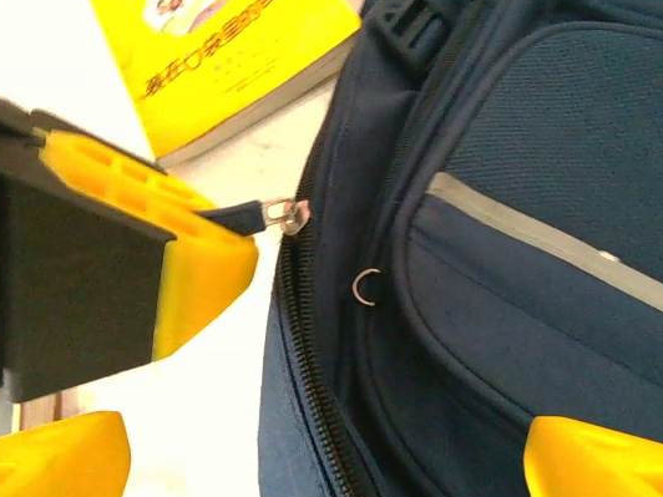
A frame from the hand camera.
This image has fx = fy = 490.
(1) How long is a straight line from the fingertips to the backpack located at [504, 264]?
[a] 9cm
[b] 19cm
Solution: a
